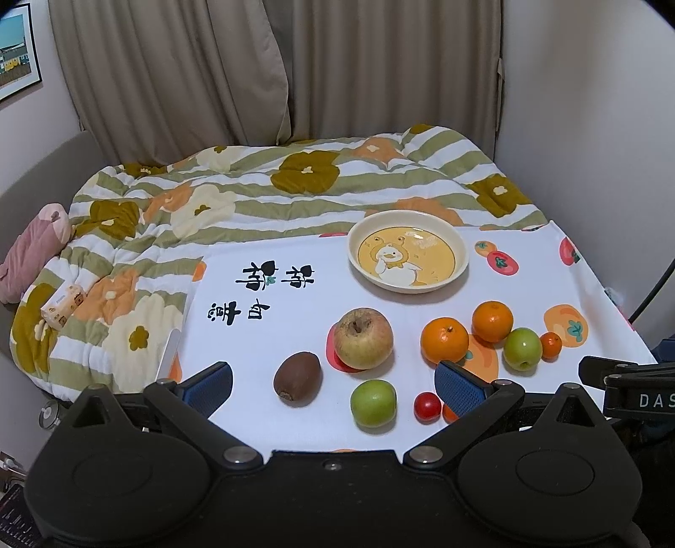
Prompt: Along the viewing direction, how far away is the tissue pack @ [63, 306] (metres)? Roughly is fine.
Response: 0.67 m

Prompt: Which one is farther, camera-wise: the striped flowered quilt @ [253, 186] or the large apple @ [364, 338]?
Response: the striped flowered quilt

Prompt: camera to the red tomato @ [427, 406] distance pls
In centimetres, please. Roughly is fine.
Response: 32 cm

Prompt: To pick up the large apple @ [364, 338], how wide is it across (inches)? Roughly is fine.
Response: 3 in

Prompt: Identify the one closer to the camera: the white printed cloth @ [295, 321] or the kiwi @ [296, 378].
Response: the kiwi

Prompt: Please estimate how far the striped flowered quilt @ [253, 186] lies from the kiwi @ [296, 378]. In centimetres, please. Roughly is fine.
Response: 91 cm

